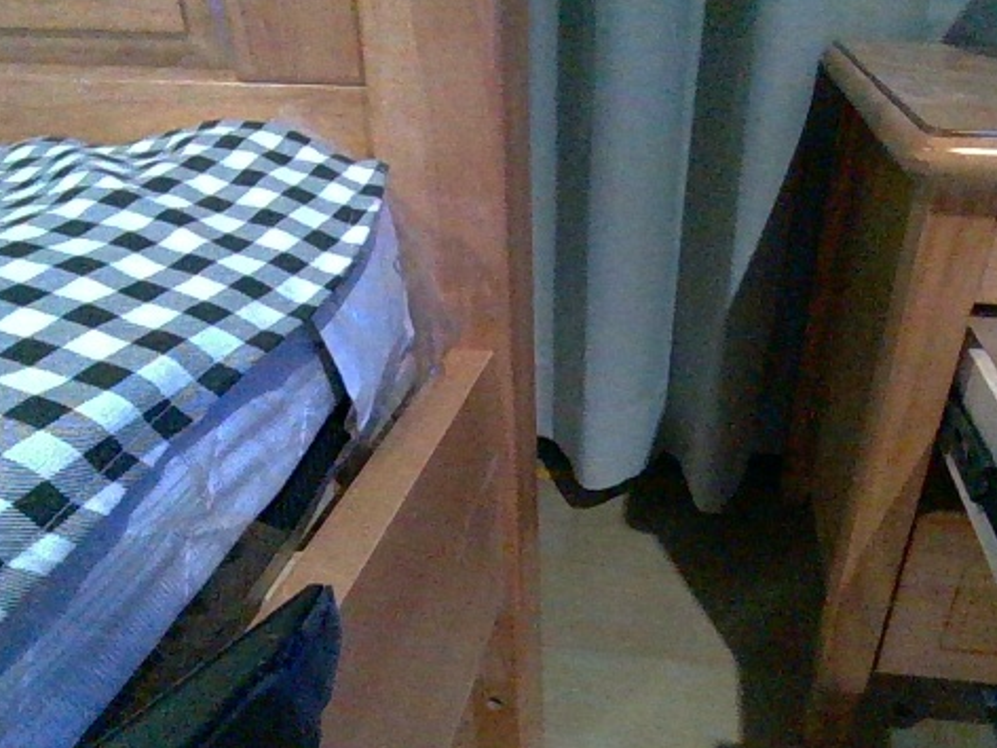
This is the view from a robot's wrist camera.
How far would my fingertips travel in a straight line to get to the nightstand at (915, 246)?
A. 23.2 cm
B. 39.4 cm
B
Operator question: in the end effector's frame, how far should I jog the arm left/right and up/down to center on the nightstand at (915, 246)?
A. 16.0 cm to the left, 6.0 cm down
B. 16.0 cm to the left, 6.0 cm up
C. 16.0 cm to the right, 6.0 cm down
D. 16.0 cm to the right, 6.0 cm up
C
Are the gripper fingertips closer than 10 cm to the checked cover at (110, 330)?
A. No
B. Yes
A
